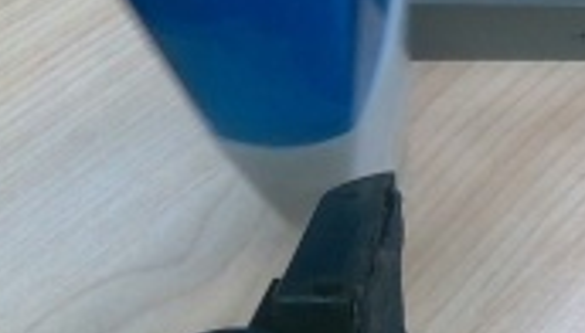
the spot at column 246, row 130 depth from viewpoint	3.9 inches
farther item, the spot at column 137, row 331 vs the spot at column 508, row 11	The spot at column 137, row 331
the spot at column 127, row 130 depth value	9.7 inches
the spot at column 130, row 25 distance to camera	10.0 inches
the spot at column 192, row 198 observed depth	9.3 inches
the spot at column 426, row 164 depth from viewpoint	9.0 inches
